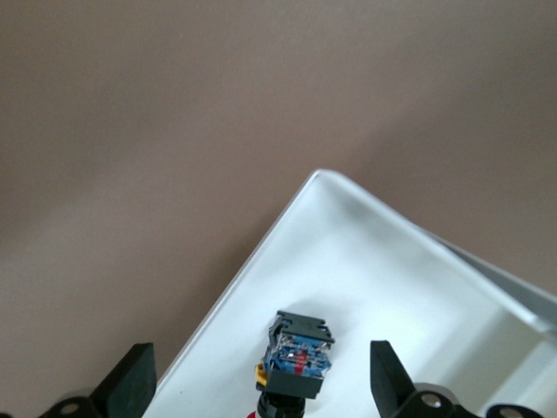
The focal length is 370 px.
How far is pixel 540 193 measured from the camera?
38.7 centimetres

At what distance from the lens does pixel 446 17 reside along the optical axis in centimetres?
34.2

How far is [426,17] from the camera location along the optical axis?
34.1cm

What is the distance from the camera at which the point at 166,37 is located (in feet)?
1.084

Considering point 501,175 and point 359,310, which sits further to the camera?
point 501,175

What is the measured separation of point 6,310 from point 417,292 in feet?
1.293

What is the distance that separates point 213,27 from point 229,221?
0.591 ft

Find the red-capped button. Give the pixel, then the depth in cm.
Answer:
(298,360), 21.3 cm

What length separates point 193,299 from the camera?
0.384m

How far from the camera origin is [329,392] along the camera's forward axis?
10.09 inches

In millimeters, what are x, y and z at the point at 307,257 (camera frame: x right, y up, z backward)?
(19, -31, -234)

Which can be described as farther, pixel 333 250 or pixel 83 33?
pixel 83 33

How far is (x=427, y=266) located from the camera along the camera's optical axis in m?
0.238

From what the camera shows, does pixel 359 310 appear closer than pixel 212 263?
Yes

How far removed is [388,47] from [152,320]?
1.187 ft

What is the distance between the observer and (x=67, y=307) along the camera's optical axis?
37.7 centimetres

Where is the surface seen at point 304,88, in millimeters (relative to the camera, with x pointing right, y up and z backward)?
(25, 114, -348)

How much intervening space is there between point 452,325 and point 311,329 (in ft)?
0.332
